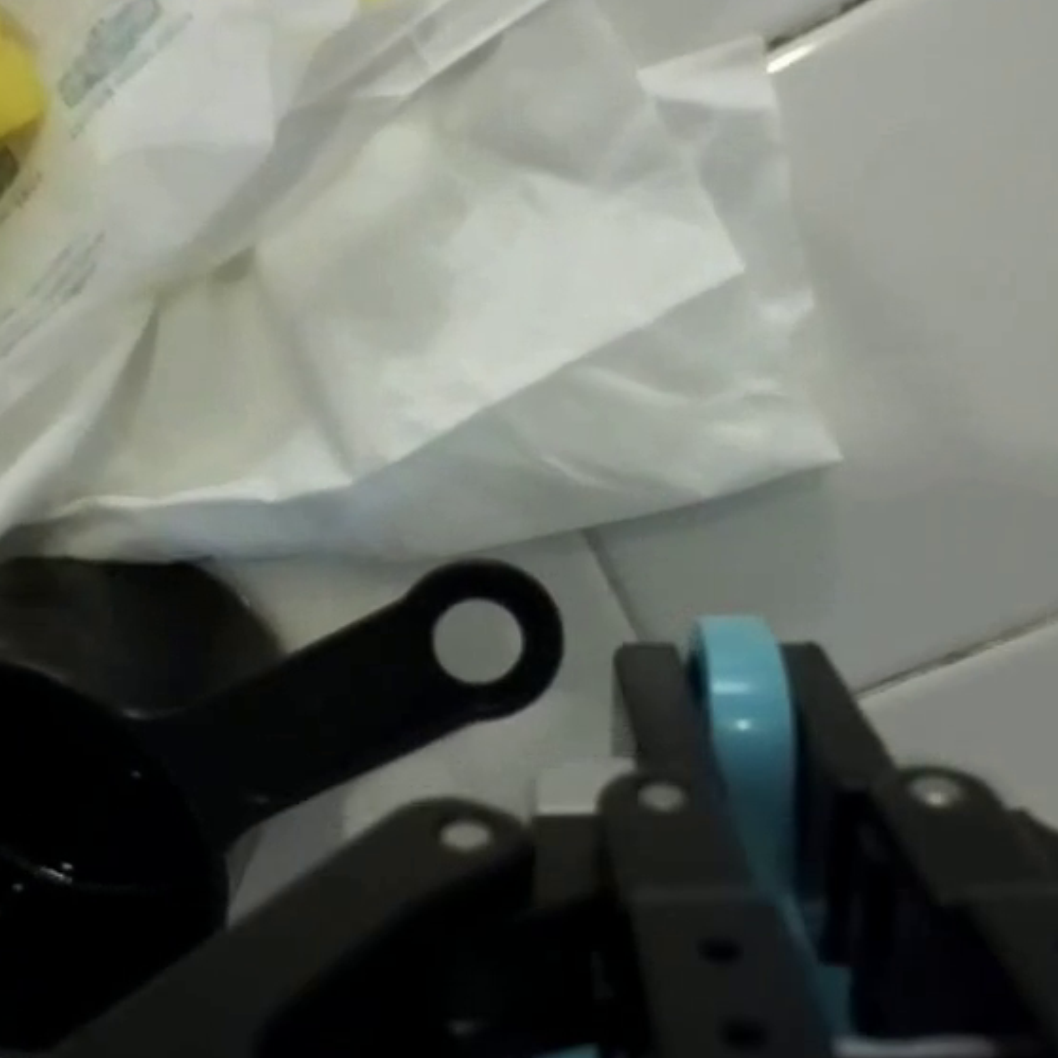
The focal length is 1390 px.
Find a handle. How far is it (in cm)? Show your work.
Position in the image: (358, 703)
Endpoints: (182, 790), (553, 601)
Apparent span = sqrt((553 - 182)^2 + (790 - 601)^2) = 416 px
Actual span: about 6.4 cm
Depth = focal length * actual span / apparent span = 1390 * 6.4 / 416 = 21.4 cm
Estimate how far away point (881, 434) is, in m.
0.24
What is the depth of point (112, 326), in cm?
22.9
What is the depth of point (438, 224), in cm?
22.9
